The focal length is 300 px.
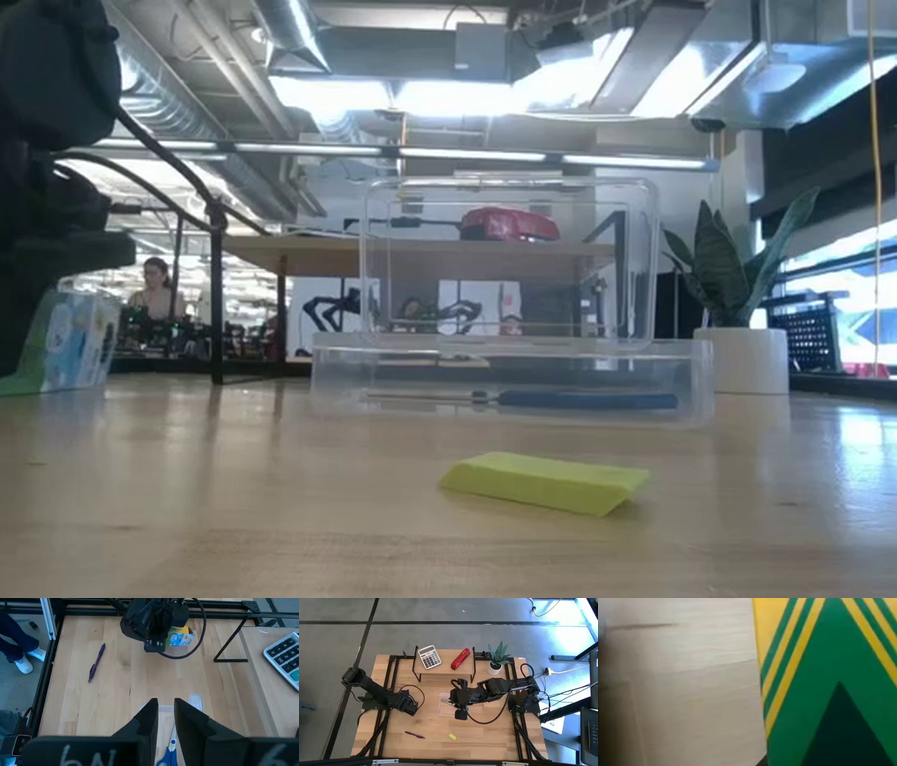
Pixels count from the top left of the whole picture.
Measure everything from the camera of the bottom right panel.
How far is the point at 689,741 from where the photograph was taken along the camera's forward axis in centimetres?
14.2

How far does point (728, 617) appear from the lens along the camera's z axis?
13.6cm

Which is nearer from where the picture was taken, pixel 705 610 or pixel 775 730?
pixel 775 730

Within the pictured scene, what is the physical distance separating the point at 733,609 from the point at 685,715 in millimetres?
52

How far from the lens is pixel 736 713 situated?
135 mm

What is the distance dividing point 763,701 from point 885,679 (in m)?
0.022

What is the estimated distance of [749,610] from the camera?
0.133 m

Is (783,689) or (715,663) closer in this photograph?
(783,689)

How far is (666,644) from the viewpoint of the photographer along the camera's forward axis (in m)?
0.145

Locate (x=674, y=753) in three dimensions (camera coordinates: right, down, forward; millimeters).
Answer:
(-33, 33, 144)

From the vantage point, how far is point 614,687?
0.153 m

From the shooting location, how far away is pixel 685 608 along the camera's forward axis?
0.466 ft

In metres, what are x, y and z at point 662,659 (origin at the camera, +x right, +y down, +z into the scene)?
(-0.037, -0.010, 0.145)

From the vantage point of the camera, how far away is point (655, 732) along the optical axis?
0.147m

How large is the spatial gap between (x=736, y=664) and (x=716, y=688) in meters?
0.014
